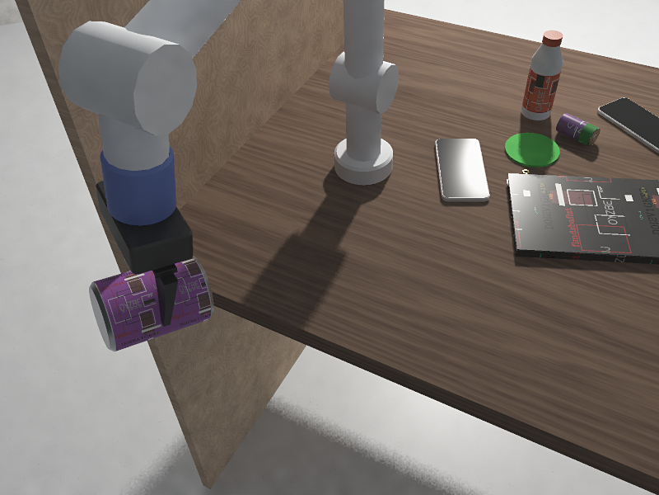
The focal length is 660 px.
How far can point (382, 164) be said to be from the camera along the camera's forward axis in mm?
1026

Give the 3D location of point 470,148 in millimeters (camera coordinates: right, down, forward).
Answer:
(231, -161, 1086)

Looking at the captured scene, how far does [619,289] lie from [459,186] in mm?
276

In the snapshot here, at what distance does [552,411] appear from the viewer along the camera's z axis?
2.499 feet

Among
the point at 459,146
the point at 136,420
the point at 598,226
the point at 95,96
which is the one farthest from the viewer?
the point at 136,420

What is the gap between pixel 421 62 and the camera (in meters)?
1.291

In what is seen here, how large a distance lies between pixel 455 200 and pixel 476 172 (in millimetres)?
73

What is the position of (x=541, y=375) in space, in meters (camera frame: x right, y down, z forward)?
(0.254, 0.153, 0.795)

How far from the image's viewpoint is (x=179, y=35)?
0.524 metres

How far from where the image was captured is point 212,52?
963 mm

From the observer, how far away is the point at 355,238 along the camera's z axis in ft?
3.161

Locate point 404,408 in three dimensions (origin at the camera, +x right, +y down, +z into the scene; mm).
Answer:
(180, 390, 1606)

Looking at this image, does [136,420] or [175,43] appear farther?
[136,420]

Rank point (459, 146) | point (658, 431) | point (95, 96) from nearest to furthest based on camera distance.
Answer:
point (95, 96) → point (658, 431) → point (459, 146)

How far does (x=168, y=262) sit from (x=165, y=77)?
17.2 centimetres

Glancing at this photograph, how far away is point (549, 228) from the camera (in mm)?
946

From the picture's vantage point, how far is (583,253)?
0.912 m

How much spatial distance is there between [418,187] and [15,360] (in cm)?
125.4

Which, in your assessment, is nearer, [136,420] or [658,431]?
[658,431]

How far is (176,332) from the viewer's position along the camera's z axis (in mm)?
1130

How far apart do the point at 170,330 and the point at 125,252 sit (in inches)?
5.05

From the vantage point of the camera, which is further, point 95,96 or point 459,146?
point 459,146

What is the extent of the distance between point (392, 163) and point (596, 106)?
0.405 meters
